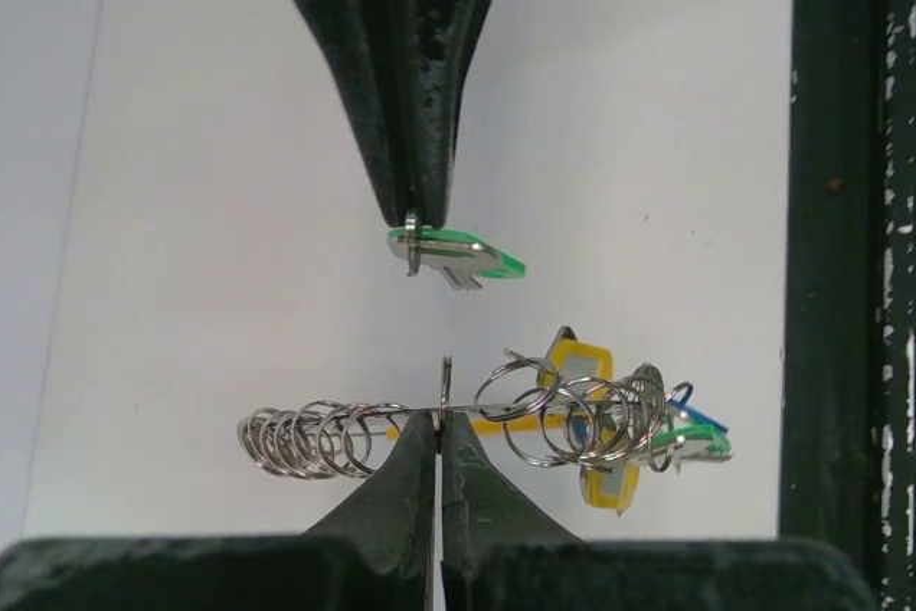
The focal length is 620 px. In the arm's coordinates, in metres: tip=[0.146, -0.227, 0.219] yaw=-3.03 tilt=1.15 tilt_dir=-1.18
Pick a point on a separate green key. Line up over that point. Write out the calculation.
Separate green key: at (467, 261)
Spot straight below the gripper: (655, 446)
Error right in the picture ≈ 0.013 m, ignoring height (the point only appears left of the landing spot because of the viewpoint)
Error up in the picture ≈ 0.036 m
Picture right, in the arm's axes = (cos(yaw), sin(yaw)) = (cos(-3.03), sin(-3.03)) = (-0.994, -0.111)
Picture up, in the arm's axes = (-sin(yaw), cos(yaw)) = (0.111, -0.994)
Move = error right · picture right + error up · picture up = 0.013 · (-0.994, -0.111) + 0.036 · (0.111, -0.994) = (-0.009, -0.037) m
Target = tip + move = (0.146, -0.227) + (-0.009, -0.037) = (0.137, -0.264) m
Distance to move = √((-0.009)² + (-0.037)²) = 0.038 m
Lined up already (within 0.02 m)? 0.038 ≥ 0.02, so no
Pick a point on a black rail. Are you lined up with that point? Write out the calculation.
Black rail: at (841, 288)
Spot straight below the gripper: (655, 446)
Error right in the picture ≈ 0.092 m
Error up in the picture ≈ 0.071 m
Picture right, in the arm's axes = (cos(yaw), sin(yaw)) = (cos(-3.03), sin(-3.03)) = (-0.994, -0.111)
Picture up, in the arm's axes = (-sin(yaw), cos(yaw)) = (0.111, -0.994)
Move = error right · picture right + error up · picture up = 0.092 · (-0.994, -0.111) + 0.071 · (0.111, -0.994) = (-0.084, -0.081) m
Target = tip + move = (0.146, -0.227) + (-0.084, -0.081) = (0.062, -0.308) m
Distance to move = √((-0.084)² + (-0.081)²) = 0.117 m
Lined up (within 0.02 m)? 0.117 ≥ 0.02, so no
